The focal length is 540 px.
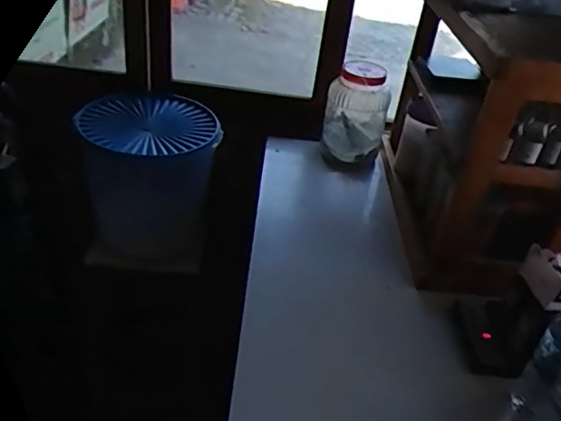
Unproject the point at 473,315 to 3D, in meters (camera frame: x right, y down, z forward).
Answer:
(0.336, 0.182, 0.948)

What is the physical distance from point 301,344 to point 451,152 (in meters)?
0.472

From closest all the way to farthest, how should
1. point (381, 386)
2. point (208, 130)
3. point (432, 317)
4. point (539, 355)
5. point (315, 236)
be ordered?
point (539, 355)
point (381, 386)
point (432, 317)
point (315, 236)
point (208, 130)

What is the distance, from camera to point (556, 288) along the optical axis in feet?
2.721

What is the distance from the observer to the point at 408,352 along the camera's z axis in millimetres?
912

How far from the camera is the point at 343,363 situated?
893 mm

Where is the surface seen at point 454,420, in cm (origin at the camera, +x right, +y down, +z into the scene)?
(25.7, 31.0, 80.5)

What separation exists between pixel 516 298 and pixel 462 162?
246 millimetres

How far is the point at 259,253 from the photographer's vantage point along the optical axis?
111.4 cm

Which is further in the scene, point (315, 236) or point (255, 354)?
point (315, 236)

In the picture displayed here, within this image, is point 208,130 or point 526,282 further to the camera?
point 208,130

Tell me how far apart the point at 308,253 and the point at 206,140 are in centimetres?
37.2

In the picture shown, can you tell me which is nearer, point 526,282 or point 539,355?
point 539,355

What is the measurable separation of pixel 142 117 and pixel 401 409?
0.874 metres

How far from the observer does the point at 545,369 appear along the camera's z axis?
75.1cm

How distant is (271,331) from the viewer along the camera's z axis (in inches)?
36.93

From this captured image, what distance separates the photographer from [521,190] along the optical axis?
3.106 ft

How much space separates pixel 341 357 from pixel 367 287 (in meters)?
0.169

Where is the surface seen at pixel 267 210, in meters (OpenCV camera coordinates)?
(-0.028, 0.001, 1.192)

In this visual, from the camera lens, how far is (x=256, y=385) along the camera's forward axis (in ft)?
2.768

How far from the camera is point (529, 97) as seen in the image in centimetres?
82.3

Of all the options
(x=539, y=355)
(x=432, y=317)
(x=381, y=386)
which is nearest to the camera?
(x=539, y=355)

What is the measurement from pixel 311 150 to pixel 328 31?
11.44 inches
